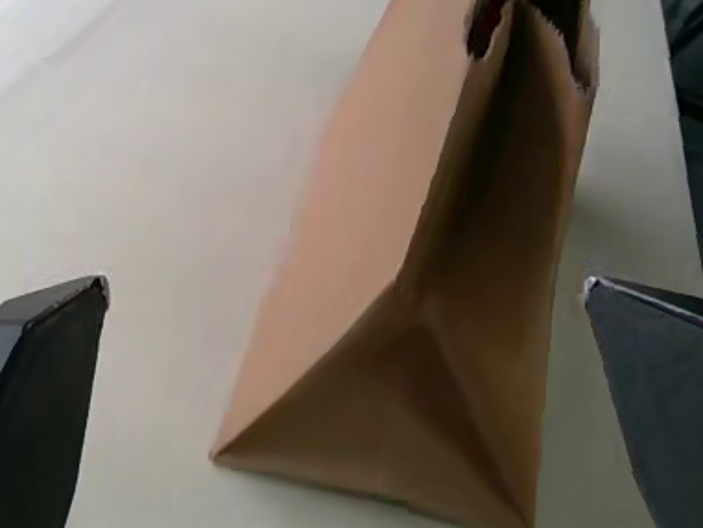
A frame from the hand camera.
Q: How far into the scene is point (56, 482), counting from the camera?
A: 7.7 centimetres
Q: Of point (497, 503) and point (56, 453), which has the smaller depth?
A: point (56, 453)
Q: Depth-wise, which is further back, point (251, 407) or point (648, 65)?
A: point (648, 65)
